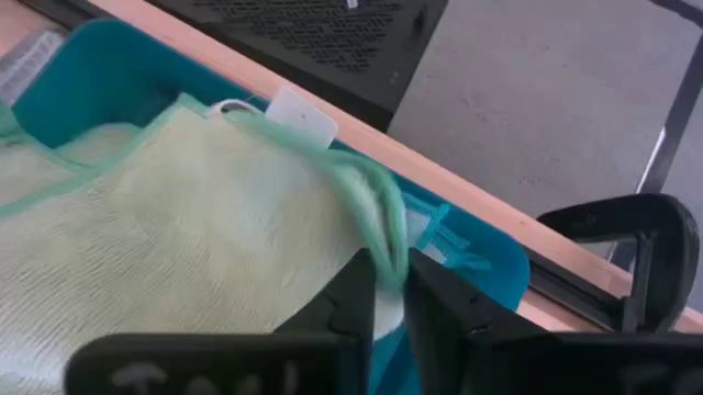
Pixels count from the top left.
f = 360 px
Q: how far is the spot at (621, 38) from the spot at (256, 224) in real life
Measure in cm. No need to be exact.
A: approx. 163 cm
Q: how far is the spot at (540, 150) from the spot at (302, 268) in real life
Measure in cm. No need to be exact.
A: approx. 122 cm
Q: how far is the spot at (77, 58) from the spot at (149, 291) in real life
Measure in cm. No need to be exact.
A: approx. 13 cm
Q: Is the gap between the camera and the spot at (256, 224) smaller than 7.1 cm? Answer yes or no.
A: no
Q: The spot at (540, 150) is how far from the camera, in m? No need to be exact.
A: approx. 1.17 m
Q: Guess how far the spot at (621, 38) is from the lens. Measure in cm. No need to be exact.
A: approx. 128 cm
